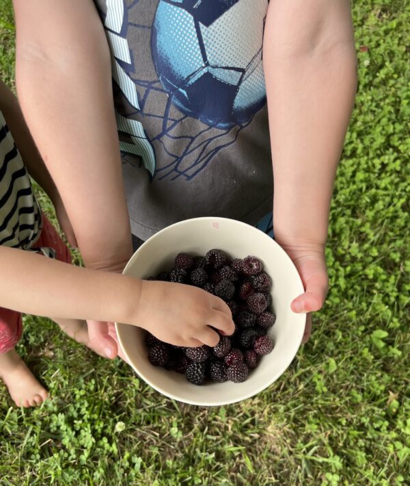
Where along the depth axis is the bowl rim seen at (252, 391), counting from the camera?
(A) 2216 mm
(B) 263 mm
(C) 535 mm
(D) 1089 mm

C

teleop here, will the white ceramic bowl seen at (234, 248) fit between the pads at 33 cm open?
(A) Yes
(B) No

A

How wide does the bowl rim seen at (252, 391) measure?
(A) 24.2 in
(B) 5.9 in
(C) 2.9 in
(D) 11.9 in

B

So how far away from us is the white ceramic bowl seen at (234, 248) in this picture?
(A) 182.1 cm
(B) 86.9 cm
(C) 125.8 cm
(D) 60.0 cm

D

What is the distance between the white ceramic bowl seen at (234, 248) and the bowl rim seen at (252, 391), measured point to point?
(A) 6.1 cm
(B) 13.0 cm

B

